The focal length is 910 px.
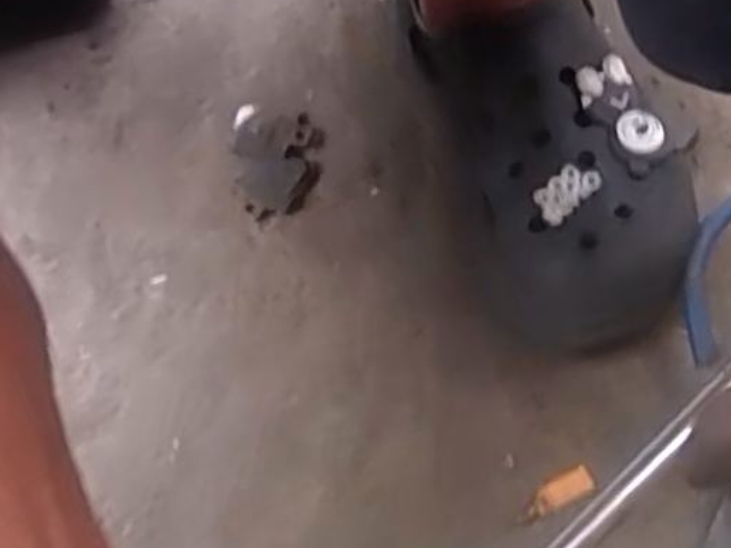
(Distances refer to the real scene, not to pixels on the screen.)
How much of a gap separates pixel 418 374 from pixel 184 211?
0.492 feet

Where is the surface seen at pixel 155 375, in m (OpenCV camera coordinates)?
(-0.093, 0.047, 0.433)

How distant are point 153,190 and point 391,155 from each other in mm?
121

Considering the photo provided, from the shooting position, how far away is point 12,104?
20.75 inches

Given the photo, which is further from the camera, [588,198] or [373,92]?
[373,92]

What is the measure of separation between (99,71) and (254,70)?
0.08 metres

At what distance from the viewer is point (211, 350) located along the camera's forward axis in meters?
0.44

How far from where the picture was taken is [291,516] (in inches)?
15.43

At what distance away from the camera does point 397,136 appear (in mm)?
484

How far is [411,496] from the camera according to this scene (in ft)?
1.27

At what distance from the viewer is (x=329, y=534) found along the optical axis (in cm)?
38.6

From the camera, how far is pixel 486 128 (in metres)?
0.40

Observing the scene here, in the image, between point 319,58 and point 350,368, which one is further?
point 319,58

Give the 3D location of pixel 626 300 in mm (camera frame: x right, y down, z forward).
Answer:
(106, 10, 361)

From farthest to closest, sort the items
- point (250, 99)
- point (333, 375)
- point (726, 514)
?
1. point (250, 99)
2. point (333, 375)
3. point (726, 514)

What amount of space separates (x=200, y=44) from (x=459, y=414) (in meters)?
0.27

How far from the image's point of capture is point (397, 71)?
506 millimetres

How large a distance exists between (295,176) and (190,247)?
0.06m

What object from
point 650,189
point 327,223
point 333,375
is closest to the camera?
point 650,189

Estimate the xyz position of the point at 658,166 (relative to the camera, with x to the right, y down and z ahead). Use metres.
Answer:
(0.126, -0.047, 0.386)

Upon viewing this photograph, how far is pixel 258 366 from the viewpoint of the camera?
42.9 cm

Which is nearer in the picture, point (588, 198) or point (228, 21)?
point (588, 198)

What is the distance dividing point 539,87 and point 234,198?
168mm
